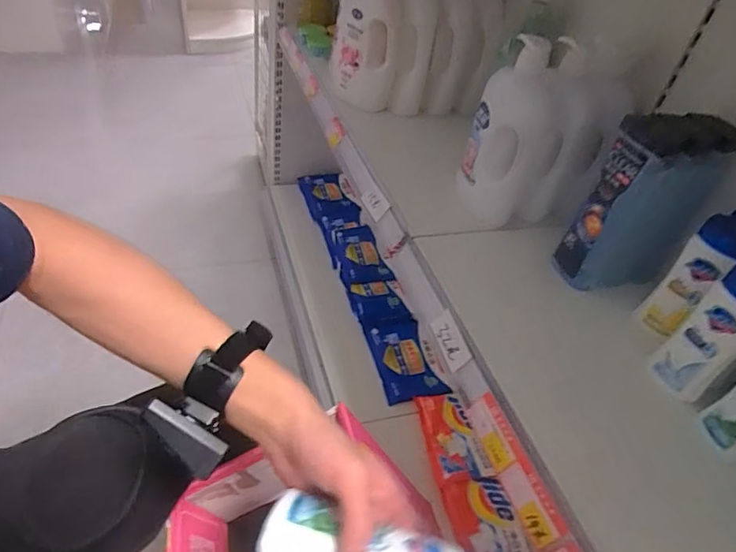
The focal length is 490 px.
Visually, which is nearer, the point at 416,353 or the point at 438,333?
the point at 438,333

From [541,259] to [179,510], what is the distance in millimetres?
548

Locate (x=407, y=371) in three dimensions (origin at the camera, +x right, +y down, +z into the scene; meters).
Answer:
(0.089, 0.218, 1.137)

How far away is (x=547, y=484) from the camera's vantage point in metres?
0.443

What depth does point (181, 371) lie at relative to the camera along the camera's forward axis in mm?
362

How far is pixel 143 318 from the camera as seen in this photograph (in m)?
0.358

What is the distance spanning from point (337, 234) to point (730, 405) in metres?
1.058

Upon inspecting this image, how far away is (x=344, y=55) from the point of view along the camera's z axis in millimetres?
923

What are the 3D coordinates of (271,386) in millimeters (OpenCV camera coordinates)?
(-72, 83, 364)

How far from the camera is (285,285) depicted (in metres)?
1.400

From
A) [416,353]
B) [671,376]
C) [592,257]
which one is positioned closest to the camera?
[671,376]

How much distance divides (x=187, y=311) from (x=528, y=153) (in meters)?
0.493

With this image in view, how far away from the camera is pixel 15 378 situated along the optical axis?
3.789 ft

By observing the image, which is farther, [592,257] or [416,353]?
[416,353]

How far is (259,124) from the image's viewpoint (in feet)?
6.382

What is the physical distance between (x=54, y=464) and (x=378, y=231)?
97.1 cm

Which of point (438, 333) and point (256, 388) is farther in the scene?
point (438, 333)

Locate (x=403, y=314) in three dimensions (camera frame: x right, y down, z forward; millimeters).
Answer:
(85, 93, 1212)

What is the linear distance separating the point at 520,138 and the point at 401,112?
38.4 centimetres

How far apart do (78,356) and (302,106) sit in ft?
2.954

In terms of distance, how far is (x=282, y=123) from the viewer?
152.7cm

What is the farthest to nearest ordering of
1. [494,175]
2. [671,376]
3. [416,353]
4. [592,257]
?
1. [416,353]
2. [494,175]
3. [592,257]
4. [671,376]

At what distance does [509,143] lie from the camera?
0.677 meters
